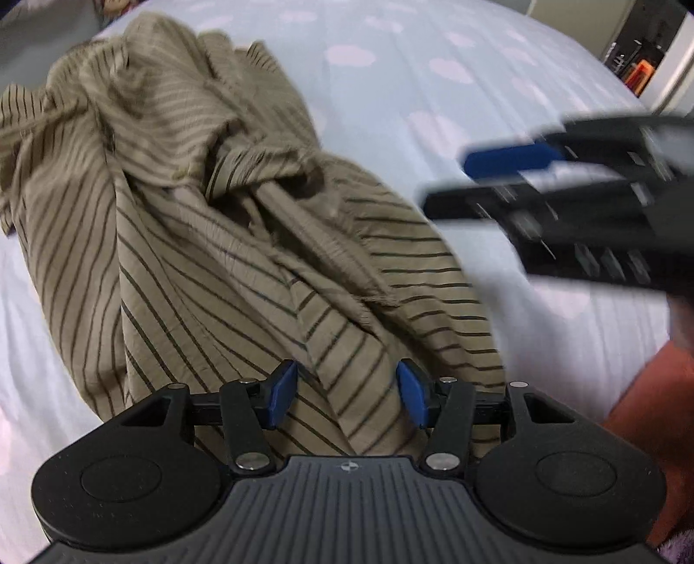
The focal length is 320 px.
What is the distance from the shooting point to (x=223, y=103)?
0.20 meters

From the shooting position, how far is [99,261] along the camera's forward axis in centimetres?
14.6

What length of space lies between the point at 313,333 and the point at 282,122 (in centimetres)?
19.4

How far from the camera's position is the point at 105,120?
0.567ft

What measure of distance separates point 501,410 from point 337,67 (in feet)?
1.24

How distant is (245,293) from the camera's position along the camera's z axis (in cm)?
15.3

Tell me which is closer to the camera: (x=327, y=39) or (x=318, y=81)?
(x=318, y=81)

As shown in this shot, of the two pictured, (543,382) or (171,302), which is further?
(543,382)

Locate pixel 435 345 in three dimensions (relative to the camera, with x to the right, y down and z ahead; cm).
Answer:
(4.4, 3.0, 16.2)

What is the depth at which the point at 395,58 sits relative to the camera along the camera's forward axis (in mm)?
341

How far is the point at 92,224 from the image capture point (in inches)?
5.73

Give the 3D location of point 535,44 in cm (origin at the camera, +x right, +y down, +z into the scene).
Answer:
(46.4, -60.8, 52.8)

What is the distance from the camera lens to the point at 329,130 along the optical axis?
26.0 cm

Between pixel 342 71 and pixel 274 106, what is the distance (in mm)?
117

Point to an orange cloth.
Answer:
[642,412]

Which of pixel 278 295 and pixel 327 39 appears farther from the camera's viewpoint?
pixel 327 39

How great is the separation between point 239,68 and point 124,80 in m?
0.11

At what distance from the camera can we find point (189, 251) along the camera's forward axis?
0.547 ft
